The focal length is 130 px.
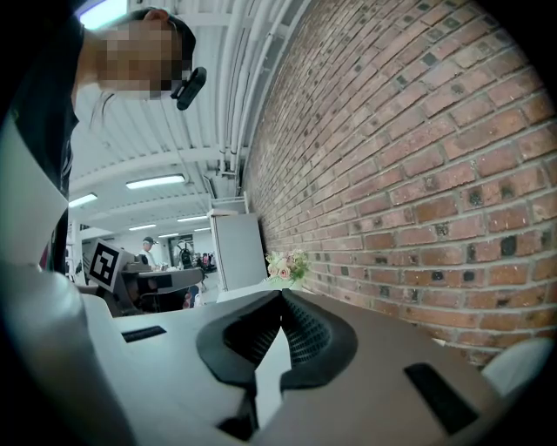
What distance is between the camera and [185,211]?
410.9cm

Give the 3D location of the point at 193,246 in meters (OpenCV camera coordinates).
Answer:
(-2.950, 0.775, 3.974)

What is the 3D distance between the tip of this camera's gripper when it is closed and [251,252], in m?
1.54

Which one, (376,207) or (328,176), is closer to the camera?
(376,207)

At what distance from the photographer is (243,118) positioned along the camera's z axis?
1292 millimetres

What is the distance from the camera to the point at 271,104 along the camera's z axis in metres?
0.98

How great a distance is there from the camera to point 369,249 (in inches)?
16.07

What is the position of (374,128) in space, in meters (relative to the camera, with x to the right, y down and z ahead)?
(0.302, -0.304, 0.312)

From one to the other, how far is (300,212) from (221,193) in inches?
130.72

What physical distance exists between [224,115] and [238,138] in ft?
1.37

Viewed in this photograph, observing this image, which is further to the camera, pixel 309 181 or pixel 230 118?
pixel 230 118

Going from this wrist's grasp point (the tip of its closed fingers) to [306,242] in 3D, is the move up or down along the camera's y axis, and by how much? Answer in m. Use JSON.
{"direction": "down", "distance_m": 0.065}

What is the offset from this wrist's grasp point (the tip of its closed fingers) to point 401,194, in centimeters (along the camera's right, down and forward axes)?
(34.9, -13.4, 18.2)

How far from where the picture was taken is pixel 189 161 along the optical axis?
210.6 centimetres

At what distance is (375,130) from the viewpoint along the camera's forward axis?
1.023 feet

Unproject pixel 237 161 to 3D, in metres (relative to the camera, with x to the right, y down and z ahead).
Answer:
(-0.760, -1.089, 2.132)

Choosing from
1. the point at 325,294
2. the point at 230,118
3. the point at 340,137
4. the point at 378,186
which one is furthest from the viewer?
the point at 230,118

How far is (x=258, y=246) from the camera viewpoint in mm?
1628

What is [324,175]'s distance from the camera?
1.888 ft

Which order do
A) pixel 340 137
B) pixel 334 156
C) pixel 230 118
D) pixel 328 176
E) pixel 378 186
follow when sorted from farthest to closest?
pixel 230 118 > pixel 328 176 > pixel 334 156 > pixel 340 137 > pixel 378 186

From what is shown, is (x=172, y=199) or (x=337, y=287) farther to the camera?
(x=172, y=199)

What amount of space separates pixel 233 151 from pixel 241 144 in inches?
7.82

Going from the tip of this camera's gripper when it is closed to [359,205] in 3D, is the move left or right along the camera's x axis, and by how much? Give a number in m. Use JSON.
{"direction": "right", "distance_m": 0.293}

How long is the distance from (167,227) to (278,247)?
4.58m

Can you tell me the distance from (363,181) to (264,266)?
147.2 cm

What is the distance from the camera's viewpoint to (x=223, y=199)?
2146mm

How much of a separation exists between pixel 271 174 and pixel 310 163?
0.64 metres
